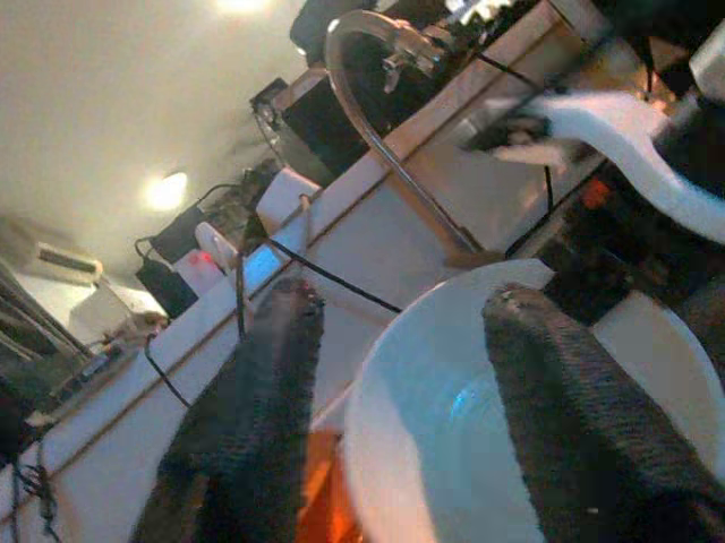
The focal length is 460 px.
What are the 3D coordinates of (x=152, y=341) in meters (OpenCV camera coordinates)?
(-0.247, 0.077, 0.531)

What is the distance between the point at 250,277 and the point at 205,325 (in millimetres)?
76

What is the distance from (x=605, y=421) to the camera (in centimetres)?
6.1

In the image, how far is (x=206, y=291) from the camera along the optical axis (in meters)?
0.58

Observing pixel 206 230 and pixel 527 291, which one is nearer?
pixel 527 291

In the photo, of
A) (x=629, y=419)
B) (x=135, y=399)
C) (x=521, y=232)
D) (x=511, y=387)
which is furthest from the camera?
(x=521, y=232)

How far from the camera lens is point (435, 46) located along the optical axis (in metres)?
0.41

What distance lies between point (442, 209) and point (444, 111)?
155mm

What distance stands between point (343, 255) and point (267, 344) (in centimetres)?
51.4

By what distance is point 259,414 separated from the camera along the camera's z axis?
0.06m

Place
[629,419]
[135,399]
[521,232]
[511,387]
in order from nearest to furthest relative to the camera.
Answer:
[629,419] → [511,387] → [135,399] → [521,232]

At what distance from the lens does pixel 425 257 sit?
23.92 inches

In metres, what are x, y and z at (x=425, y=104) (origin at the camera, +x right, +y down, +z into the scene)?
(0.080, -0.231, 0.619)

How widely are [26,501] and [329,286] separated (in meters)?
0.40

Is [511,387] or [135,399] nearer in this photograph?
[511,387]

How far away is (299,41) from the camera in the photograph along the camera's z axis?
700mm

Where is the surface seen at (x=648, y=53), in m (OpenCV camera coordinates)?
(0.315, -0.247, 0.507)

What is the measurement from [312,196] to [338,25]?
0.18 m

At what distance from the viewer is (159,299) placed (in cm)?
60.9

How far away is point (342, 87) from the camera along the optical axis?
0.50m

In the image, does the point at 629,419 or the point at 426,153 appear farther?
the point at 426,153

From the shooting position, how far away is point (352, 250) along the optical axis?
0.59 metres

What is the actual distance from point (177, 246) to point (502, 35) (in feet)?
1.71
